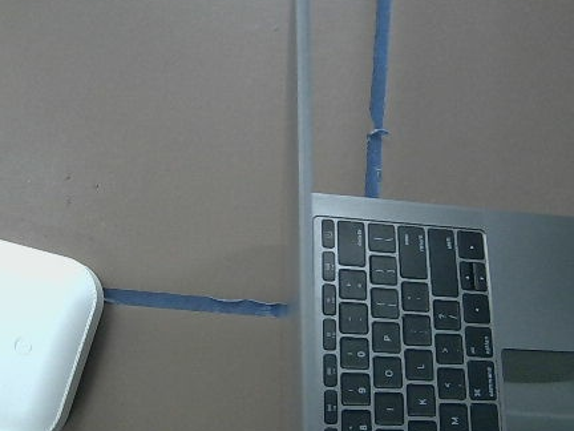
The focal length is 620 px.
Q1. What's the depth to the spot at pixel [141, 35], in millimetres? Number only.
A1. 457

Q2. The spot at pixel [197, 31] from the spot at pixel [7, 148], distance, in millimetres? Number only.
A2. 160

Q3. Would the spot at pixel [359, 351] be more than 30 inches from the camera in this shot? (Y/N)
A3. N

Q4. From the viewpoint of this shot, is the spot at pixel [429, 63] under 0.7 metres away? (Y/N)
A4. Y

